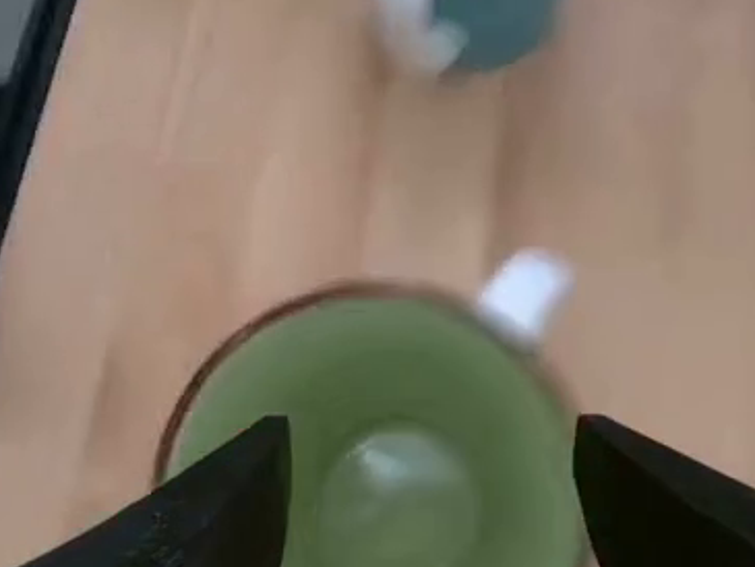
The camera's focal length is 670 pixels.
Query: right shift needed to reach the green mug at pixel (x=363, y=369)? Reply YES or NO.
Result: NO
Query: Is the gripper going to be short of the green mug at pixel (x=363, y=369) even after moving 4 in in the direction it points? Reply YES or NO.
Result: NO
